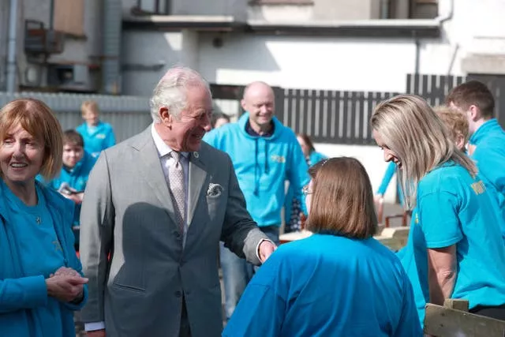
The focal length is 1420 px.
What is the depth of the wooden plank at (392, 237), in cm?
1098.2
